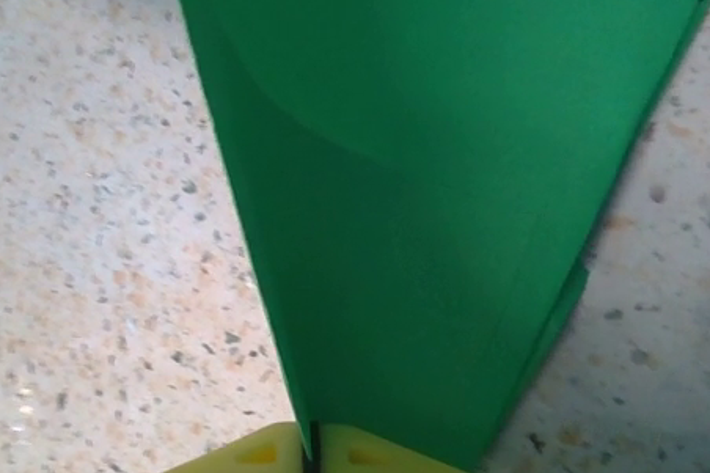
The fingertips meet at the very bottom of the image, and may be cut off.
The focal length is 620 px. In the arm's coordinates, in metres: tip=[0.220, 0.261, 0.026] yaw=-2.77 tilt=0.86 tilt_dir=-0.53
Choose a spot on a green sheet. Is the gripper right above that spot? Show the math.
Green sheet: pixel (439, 33)
Where the gripper would land: (381, 438)
Error right in the image ≈ 0.019 m
Error up in the image ≈ 0.068 m
Image right, in the arm's axes = (cos(yaw), sin(yaw)) = (cos(-2.77), sin(-2.77)) = (-0.932, -0.363)
Image up, in the arm's axes = (-sin(yaw), cos(yaw)) = (0.363, -0.932)
Move = error right * image right + error up * image up = 0.019 * (-0.932, -0.363) + 0.068 * (0.363, -0.932) = (0.007, -0.070) m
Goal = tip + move = (0.220, 0.261) + (0.007, -0.070) = (0.227, 0.191) m
Length of the move = sqrt(0.007^2 + (-0.070)^2) = 0.070 m
Lined up (within 0.02 m)? 0.070 >= 0.02, so no
